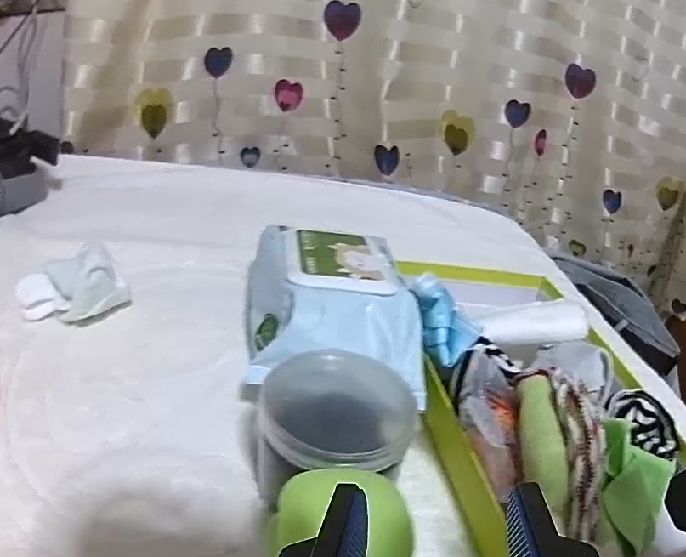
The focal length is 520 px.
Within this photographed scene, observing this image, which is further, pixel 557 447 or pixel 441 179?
pixel 441 179

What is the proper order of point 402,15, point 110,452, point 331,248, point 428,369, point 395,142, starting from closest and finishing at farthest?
1. point 110,452
2. point 428,369
3. point 331,248
4. point 402,15
5. point 395,142

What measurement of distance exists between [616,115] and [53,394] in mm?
923

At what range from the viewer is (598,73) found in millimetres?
801

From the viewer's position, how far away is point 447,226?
0.58 metres

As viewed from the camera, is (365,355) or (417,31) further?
(417,31)

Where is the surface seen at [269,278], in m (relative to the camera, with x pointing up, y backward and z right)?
(0.001, -0.315, -0.044)

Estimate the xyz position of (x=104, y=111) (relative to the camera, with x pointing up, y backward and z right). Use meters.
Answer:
(0.236, -0.646, -0.332)

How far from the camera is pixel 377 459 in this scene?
0.20 m

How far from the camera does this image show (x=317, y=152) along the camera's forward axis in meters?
0.83

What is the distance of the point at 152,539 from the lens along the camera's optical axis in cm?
20.2

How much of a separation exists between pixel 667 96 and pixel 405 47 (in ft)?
1.65

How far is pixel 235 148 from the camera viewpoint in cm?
75.9

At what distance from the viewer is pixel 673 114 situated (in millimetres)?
810

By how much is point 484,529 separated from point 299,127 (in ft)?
2.25

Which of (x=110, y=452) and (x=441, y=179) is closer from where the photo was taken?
(x=110, y=452)

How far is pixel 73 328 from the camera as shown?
12.57 inches

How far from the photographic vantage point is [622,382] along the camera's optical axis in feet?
1.06

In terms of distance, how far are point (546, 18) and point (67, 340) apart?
0.76m

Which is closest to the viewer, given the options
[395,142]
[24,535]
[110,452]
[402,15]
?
[24,535]

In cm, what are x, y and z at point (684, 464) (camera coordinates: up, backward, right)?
(-11.0, -25.6, 20.8)

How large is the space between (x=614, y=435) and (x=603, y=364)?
0.220ft

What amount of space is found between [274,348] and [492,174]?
68.0cm
